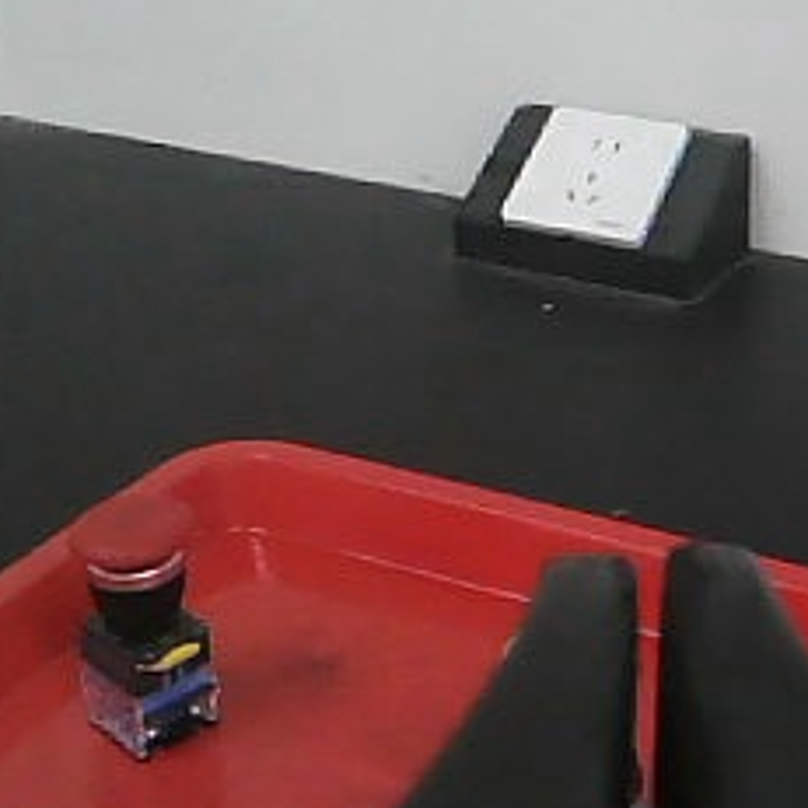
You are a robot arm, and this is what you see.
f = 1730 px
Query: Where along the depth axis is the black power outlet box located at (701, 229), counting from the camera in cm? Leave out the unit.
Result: 92.5
